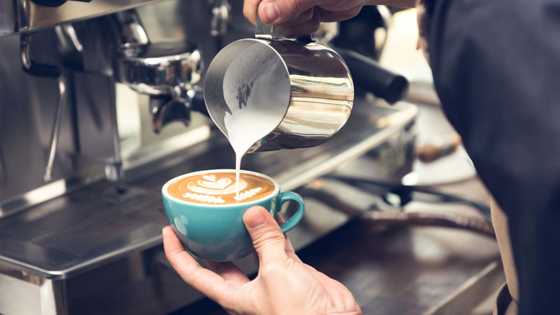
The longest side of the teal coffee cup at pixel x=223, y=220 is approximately 0.11 m.
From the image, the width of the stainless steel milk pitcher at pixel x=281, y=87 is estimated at 0.09 m.
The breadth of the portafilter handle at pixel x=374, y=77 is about 0.03 m.
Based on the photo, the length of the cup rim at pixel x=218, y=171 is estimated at 0.10 m.
